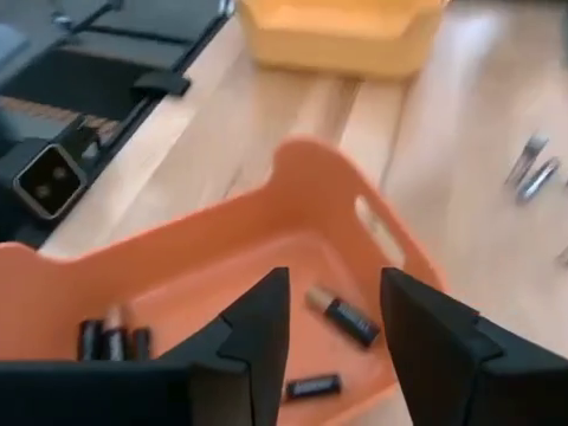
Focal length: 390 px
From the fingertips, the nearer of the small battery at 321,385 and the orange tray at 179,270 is the small battery.
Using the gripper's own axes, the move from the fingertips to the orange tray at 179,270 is 9.1 cm to the left, 6.5 cm down and 12.5 cm forward.
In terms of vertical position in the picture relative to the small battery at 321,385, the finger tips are further up.
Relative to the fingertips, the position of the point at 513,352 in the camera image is lower.
